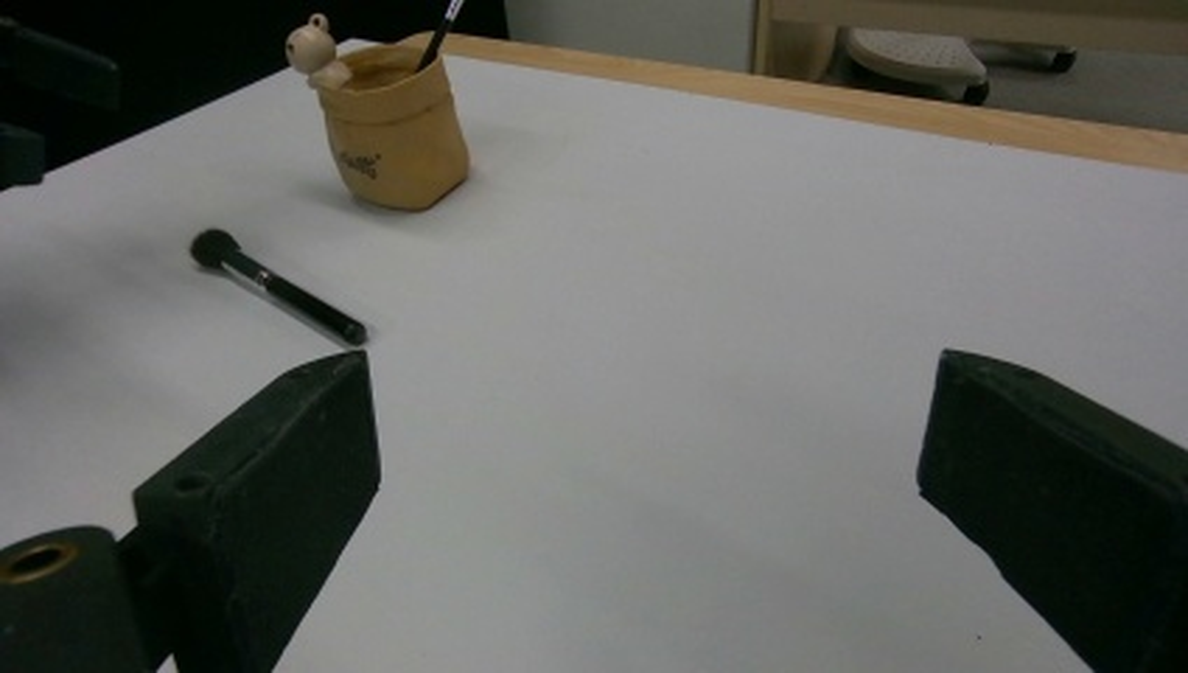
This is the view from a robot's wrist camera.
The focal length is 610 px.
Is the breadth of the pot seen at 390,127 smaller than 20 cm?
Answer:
yes
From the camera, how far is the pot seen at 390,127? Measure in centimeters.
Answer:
33.9 cm
